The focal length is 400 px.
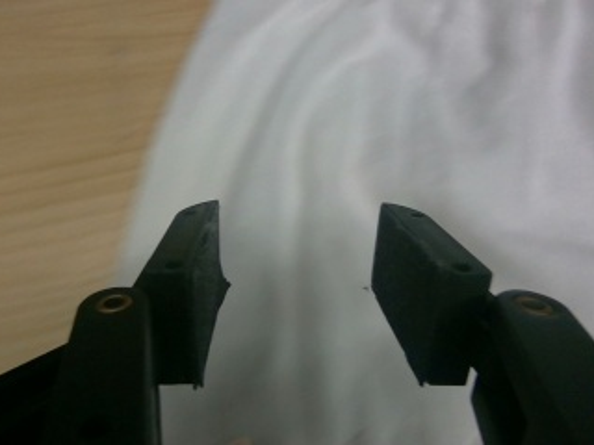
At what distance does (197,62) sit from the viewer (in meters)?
0.214

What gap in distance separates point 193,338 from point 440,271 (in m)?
0.048

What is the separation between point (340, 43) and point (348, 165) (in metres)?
0.084

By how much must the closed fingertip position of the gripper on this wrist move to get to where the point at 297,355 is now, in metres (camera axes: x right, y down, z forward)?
(0.001, 0.039, 0.028)

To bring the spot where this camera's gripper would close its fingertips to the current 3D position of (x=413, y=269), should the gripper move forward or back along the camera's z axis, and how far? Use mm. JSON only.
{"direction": "back", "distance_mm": 28}

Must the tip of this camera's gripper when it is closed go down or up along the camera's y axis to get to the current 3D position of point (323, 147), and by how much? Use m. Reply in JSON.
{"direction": "up", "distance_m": 0.043}

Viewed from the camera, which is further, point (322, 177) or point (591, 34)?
point (591, 34)

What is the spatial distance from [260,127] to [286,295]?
0.085 m

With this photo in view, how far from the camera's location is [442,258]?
0.259 ft

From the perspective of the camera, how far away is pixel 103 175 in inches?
6.81

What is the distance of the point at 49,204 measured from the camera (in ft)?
0.536

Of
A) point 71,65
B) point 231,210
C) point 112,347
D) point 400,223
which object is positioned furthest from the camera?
point 71,65

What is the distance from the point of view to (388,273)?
0.323 feet

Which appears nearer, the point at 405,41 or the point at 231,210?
the point at 231,210

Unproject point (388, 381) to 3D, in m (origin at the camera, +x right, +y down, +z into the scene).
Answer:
(0.031, 0.054, 0.140)

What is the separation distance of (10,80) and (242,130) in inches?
5.07

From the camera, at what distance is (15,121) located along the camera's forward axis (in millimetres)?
185

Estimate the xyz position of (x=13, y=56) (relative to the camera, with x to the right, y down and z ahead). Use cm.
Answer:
(-15.7, -9.2, 20.9)

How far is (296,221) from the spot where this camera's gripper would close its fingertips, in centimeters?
5.6

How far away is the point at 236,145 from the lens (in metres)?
0.187

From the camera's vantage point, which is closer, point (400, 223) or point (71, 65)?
point (400, 223)

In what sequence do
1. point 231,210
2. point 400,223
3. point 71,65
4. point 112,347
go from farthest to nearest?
1. point 71,65
2. point 231,210
3. point 400,223
4. point 112,347

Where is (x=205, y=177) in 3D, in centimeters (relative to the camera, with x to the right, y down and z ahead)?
(-4.1, -2.0, 17.7)

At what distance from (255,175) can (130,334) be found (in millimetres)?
126

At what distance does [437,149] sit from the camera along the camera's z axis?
0.194 meters

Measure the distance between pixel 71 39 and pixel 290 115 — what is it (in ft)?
0.447

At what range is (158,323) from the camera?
0.074 metres
